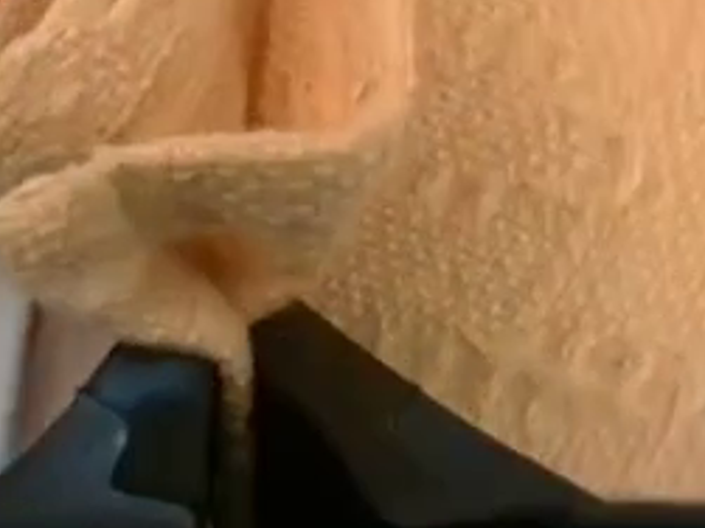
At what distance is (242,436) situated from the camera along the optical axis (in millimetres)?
91

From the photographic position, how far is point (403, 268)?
11.8 centimetres

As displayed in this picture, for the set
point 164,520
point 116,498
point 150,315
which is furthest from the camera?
point 150,315

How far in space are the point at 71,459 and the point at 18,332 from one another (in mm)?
58

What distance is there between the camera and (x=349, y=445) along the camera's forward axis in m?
0.070

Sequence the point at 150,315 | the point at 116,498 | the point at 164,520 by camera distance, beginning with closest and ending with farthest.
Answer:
1. the point at 164,520
2. the point at 116,498
3. the point at 150,315

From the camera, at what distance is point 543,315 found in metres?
0.118

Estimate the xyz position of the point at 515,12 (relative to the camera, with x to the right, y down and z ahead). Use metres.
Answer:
(0.020, -0.032, 0.121)

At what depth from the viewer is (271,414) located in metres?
0.085

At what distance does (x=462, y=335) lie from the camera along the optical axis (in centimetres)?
11.8

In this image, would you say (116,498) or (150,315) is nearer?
(116,498)

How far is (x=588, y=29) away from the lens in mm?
121

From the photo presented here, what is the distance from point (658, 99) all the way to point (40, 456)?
8.9 cm

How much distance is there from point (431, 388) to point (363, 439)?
46 mm

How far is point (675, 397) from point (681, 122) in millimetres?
33

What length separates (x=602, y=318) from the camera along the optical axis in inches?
4.65

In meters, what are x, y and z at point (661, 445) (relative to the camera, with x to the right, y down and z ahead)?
(0.034, 0.020, 0.118)

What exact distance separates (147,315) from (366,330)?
3.5 centimetres

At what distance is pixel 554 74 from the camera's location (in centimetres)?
12.1

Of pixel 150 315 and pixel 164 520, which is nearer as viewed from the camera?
pixel 164 520

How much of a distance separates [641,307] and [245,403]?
0.052 metres

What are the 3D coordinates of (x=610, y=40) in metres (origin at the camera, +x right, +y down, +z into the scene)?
(0.031, -0.028, 0.121)
